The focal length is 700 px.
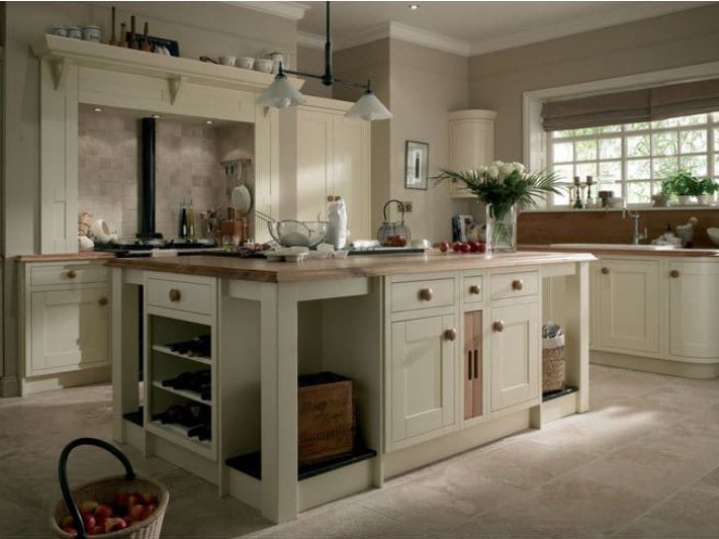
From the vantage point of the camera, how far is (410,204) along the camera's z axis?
21.9 feet

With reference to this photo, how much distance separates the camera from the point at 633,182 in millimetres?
6241

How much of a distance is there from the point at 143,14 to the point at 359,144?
226 cm

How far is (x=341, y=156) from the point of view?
6.30 m

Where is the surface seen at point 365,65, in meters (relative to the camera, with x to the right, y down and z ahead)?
(0.06, -1.95, 6.72)

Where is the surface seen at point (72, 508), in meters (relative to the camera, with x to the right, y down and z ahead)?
(-0.75, 0.62, 1.84)

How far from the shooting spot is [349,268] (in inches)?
101

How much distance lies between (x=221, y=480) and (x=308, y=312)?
0.78m

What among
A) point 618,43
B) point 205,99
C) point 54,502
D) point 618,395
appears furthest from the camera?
point 618,43

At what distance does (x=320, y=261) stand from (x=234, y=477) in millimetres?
891

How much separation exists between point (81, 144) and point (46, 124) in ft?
1.90

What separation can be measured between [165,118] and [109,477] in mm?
3518

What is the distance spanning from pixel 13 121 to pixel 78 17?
33.4 inches

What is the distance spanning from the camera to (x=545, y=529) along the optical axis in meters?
2.37

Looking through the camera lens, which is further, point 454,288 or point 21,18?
point 21,18

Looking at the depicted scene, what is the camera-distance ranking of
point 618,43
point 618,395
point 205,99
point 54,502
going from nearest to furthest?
point 54,502, point 618,395, point 205,99, point 618,43

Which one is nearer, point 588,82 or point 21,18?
point 21,18

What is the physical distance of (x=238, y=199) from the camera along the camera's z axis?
5.54m

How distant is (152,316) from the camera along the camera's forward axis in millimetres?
3087

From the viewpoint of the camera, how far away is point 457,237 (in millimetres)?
7097

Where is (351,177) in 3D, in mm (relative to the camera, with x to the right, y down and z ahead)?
(-74, -837, 6410)

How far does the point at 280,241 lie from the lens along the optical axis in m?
3.14
